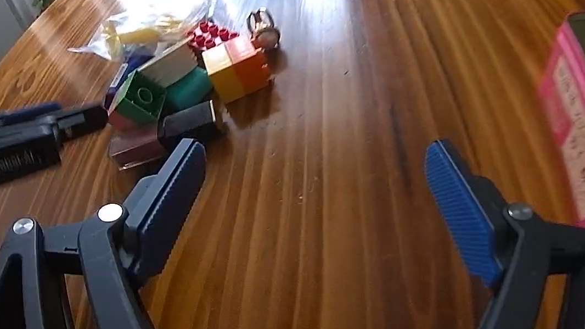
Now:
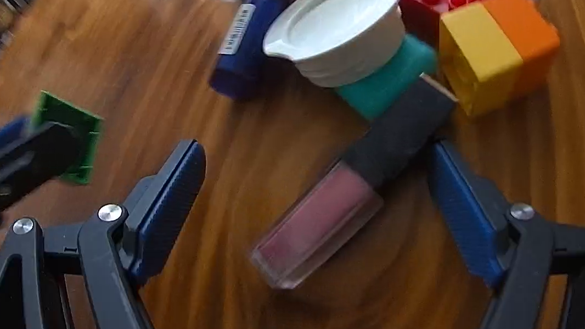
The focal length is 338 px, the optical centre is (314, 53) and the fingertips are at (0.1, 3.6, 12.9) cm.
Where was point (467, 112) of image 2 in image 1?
[224, 101]
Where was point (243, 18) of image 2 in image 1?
[121, 70]
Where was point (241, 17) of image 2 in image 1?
[120, 70]
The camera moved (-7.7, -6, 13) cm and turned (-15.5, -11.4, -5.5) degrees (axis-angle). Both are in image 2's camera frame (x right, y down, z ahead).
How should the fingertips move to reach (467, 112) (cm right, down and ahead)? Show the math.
In image 1: (224, 101)
Lens distortion: too large to triangulate
Depth ~ 12.2 cm
Right of the camera ~ 6.0 cm
Down from the camera ~ 2.3 cm
From the fingertips = (right, down, depth) - fingertips = (6.0, 2.3, 12.2) - (0.1, 3.6, 12.9) = (5.9, -1.3, -0.7) cm
Would closing now pinch that exact spot? no
